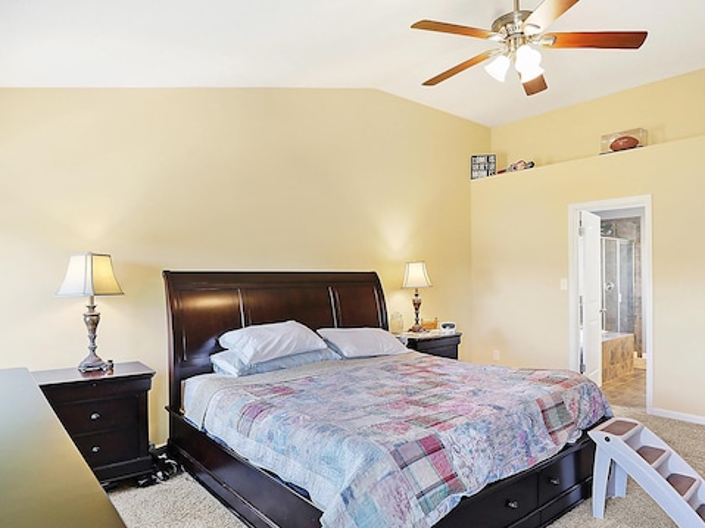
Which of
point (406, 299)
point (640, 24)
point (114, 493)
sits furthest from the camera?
point (406, 299)

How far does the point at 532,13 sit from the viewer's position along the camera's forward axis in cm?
265

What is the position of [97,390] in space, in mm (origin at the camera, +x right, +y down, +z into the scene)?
(-1582, 791, 3097)

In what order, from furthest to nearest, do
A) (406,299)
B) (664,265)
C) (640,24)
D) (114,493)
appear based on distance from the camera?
(406,299) → (664,265) → (640,24) → (114,493)

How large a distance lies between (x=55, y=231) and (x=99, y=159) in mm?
601

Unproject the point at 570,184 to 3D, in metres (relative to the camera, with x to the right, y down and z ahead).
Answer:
(2.39, -0.87, 5.30)

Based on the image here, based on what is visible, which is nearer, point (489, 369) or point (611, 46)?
point (611, 46)

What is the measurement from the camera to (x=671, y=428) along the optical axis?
4.16m

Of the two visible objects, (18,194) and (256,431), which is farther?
(18,194)

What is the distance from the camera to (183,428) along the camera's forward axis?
339 cm

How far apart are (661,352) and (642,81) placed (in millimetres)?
2702

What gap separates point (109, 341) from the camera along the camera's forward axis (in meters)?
3.64

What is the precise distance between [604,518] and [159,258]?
346 centimetres

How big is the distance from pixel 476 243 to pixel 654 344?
2303 millimetres

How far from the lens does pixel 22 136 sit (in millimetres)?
3406

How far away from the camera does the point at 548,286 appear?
17.9ft

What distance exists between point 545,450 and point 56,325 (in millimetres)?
3241

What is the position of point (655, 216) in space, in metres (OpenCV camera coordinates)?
(2.93, -0.45, 4.62)

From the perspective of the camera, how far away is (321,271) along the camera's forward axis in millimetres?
4661

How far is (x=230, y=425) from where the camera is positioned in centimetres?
272

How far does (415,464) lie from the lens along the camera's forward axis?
76.1 inches

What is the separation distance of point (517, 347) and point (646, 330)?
1.42m

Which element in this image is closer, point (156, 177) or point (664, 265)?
point (156, 177)
